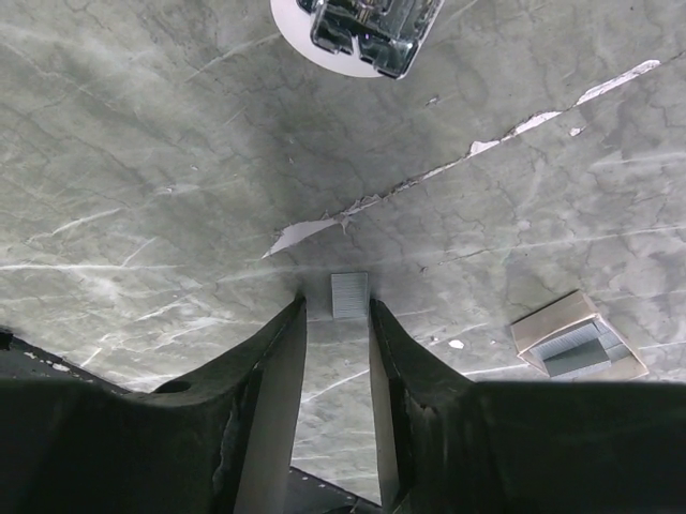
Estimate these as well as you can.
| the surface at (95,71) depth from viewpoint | 3.5 inches |
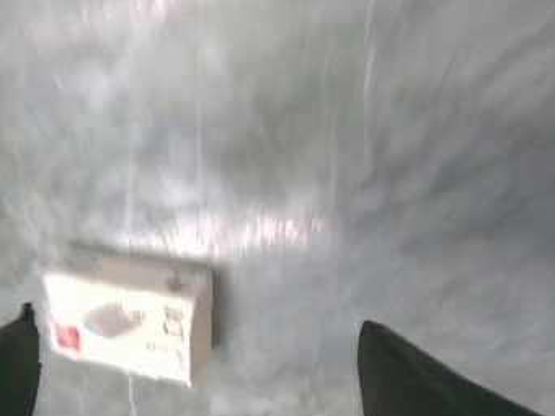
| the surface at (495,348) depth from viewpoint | 7.5 inches |
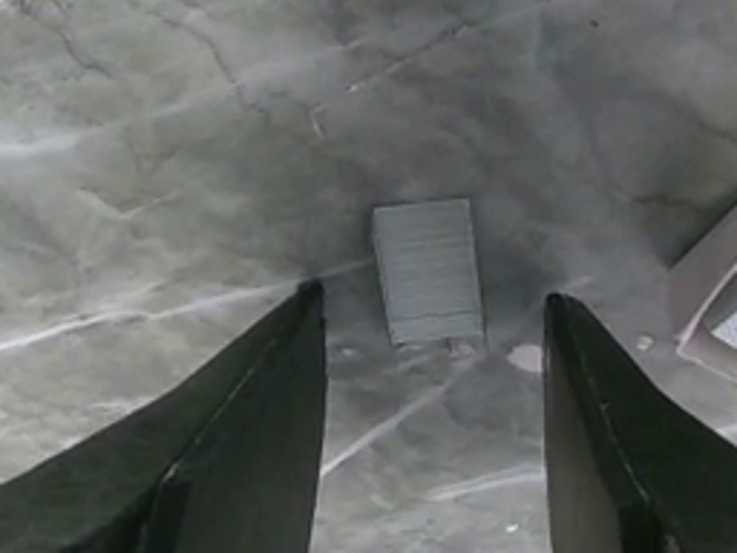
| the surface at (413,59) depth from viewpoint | 5.0 inches |
